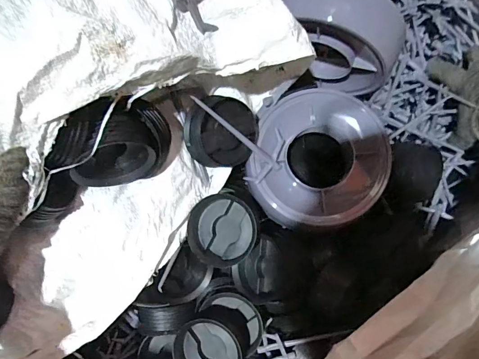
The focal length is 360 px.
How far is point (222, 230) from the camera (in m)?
0.370
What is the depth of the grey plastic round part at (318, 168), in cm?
39.5
